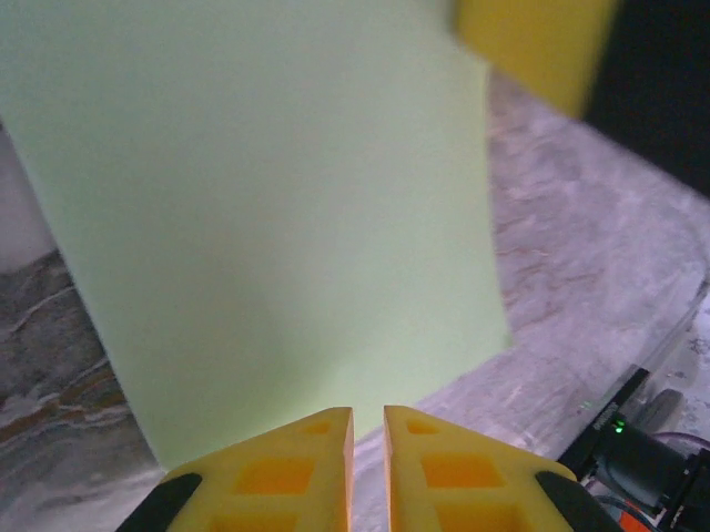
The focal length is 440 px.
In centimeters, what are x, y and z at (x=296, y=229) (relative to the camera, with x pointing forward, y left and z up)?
(8.8, 1.3, 0.7)

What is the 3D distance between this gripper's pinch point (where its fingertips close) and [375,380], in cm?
3.6

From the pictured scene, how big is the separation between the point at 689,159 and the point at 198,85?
0.253ft

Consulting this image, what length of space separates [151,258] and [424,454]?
0.05 metres

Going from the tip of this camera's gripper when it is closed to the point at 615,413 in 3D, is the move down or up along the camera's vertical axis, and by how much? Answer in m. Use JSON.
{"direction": "down", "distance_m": 0.103}

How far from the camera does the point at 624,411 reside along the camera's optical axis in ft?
1.42

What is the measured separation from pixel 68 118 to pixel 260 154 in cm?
2.9

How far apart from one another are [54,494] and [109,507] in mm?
12

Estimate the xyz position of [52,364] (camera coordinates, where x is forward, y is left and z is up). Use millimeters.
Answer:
(67, 48, -15)

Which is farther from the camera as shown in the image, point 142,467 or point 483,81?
point 483,81

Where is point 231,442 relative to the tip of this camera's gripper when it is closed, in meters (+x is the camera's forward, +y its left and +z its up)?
(0.006, 0.031, -0.005)

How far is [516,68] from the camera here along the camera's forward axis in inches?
3.19

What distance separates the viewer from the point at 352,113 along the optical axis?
0.282 ft

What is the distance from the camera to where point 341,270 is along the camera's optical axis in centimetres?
10.1

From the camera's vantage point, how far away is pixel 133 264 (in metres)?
0.07

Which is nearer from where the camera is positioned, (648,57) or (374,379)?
(648,57)

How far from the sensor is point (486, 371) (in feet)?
0.60

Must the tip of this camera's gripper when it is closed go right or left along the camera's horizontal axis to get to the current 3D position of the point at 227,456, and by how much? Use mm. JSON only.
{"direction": "left", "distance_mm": 22}

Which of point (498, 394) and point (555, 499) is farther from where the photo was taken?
point (498, 394)

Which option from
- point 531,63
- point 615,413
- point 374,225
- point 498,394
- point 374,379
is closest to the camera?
point 531,63

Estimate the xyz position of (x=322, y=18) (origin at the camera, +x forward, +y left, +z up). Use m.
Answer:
(0.074, 0.007, 0.043)

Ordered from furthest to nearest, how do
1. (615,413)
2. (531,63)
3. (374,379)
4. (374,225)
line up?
(615,413), (374,379), (374,225), (531,63)

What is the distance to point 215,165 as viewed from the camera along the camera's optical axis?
0.07 metres

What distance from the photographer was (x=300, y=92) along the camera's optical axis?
0.251 ft

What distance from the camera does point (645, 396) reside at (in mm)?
501

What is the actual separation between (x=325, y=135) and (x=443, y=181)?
0.134ft
